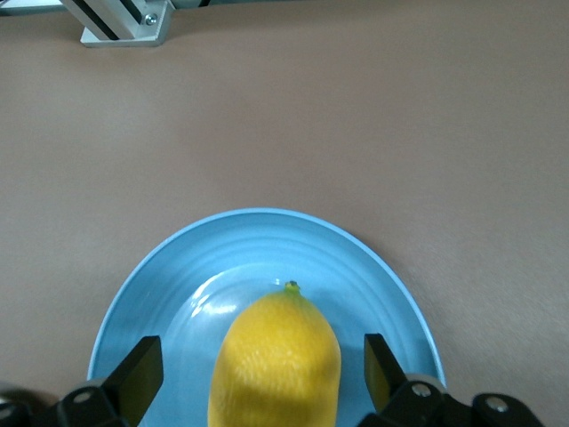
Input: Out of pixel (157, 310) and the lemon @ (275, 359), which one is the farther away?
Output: Pixel (157, 310).
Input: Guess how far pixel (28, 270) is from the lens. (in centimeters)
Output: 26.5 centimeters.
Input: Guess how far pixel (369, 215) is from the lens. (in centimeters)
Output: 21.6 centimeters.
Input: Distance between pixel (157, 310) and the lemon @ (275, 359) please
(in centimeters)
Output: 10.3 centimeters.
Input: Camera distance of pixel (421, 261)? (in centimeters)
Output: 20.2 centimeters.
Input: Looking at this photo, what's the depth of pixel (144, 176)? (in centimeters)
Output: 26.3 centimeters.
